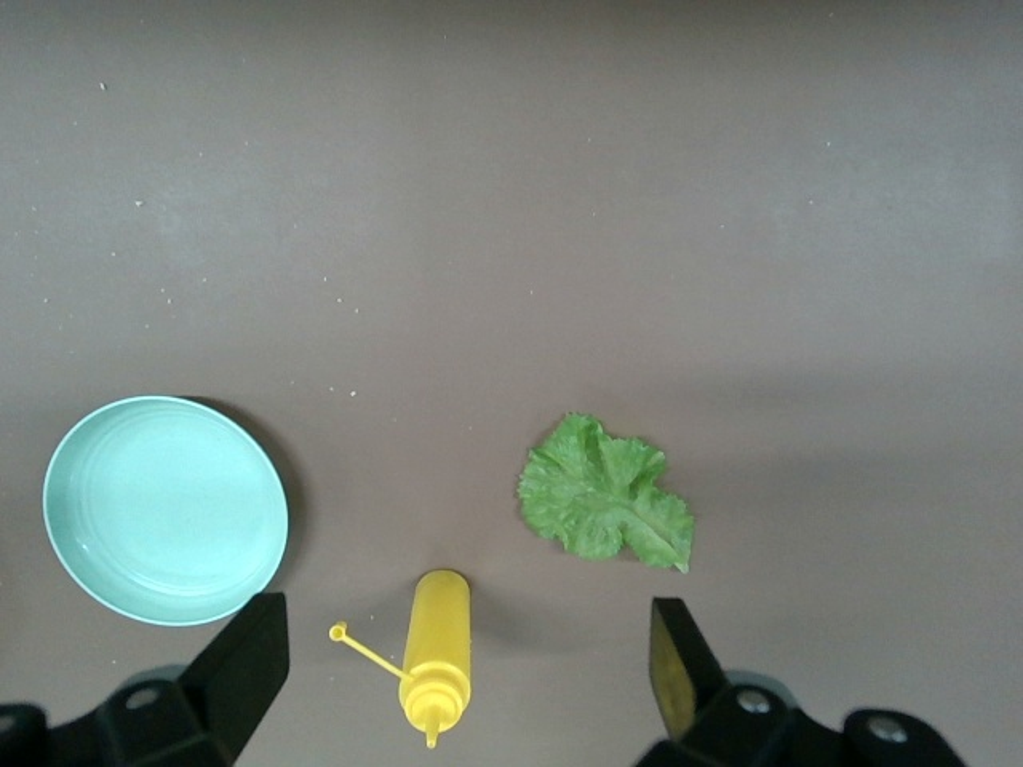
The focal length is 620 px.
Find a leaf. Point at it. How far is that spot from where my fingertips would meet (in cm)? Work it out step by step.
Where the fingertips would meet: at (474, 611), depth ≈ 16.4 cm
Leaf: at (592, 496), depth ≈ 52.1 cm
Forward = object depth − fingertip depth = 52.1 − 16.4 = 35.7 cm
Right of the fingertips ≈ 7.5 cm
Down from the fingertips ≈ 3.3 cm
Straight-line distance = √(forward² + right² + down²) = √(35.7² + 7.5² + 3.3²) = 36.6 cm
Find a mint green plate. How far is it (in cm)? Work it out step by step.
Position in the image: (165, 507)
Opposite edges: (85, 590), (243, 432)
Apparent size = √((243 − 85)² + (590 − 432)²) = 223 px
Physical size ≈ 19.3 cm
Depth = focal length × physical size / apparent size = 620 × 19.3 / 223 = 53.7 cm
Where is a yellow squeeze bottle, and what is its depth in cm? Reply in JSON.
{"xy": [435, 687], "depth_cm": 39.8}
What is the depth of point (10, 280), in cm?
49.5
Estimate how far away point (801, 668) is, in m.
0.563
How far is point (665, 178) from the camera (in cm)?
48.8
